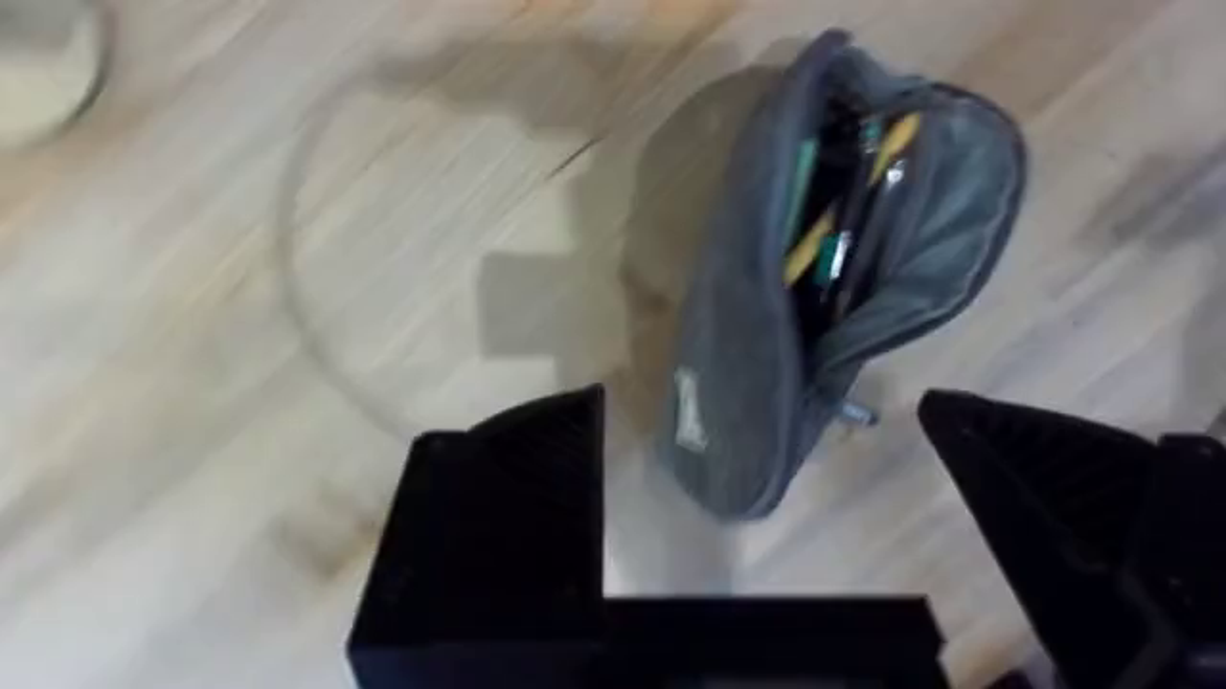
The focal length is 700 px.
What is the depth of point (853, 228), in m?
0.317
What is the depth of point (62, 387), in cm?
34.0
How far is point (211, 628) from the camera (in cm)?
37.5
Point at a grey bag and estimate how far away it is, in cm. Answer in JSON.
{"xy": [763, 379], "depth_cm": 29.1}
